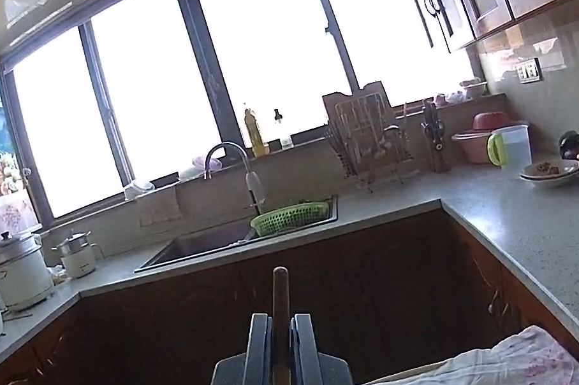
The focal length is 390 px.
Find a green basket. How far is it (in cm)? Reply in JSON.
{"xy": [298, 216], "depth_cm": 135.4}
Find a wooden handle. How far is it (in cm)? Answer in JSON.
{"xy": [280, 279], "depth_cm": 13.5}
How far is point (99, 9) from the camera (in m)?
1.84
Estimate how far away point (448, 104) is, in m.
1.55
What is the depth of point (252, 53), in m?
1.84
